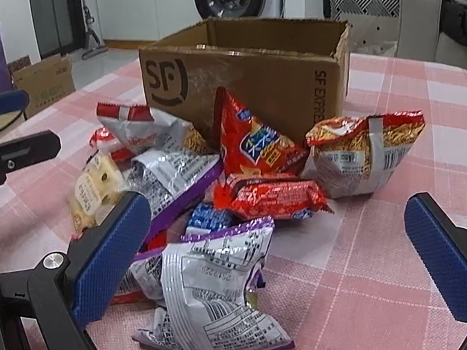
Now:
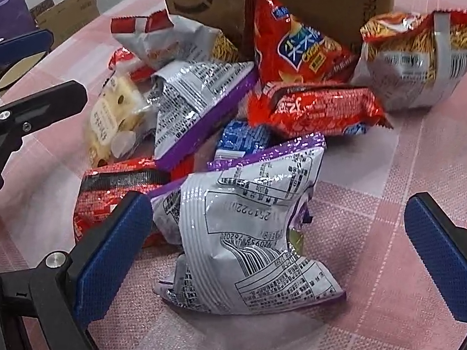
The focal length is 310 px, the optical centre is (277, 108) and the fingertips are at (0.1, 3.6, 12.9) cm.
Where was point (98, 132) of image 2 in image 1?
[82, 202]
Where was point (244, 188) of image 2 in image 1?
[211, 256]
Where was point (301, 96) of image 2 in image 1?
[257, 187]
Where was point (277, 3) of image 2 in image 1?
[241, 107]
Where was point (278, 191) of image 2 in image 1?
[237, 259]
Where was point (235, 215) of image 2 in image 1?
[204, 275]
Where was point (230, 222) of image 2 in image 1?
[200, 280]
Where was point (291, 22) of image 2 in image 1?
[252, 124]
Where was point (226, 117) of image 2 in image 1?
[195, 200]
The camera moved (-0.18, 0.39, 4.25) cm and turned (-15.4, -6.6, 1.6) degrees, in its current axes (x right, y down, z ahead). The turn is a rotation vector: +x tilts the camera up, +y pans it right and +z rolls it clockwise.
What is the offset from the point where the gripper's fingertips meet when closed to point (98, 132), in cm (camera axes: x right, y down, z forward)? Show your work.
Same point in image 1: (82, 202)
Lens distortion: too large to triangulate
Depth by eye ≈ 20.7 cm
Right of the camera ≈ -13.7 cm
Down from the camera ≈ 1.8 cm
Offset = (right, down, depth) - fingertips = (-13.7, 1.8, 20.7) - (0.1, 3.6, 12.9) = (-13.8, -1.8, 7.8) cm
Is that point where the fingertips would close? no
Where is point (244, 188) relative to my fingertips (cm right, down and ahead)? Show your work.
Same point in image 1: (211, 256)
Lens distortion: too large to triangulate
Depth by eye ≈ 11.8 cm
Right of the camera = (x - centre x) × depth / focal length = (244 - 277) × 11.8 / 310 = -1.3 cm
Down from the camera = (y - centre y) × depth / focal length = (188 - 108) × 11.8 / 310 = 3.0 cm
Offset = (right, down, depth) - fingertips = (-1.3, 3.0, 11.8) - (0.1, 3.6, 12.9) = (-1.4, -0.6, -1.1) cm
Is that point where the fingertips would close? yes
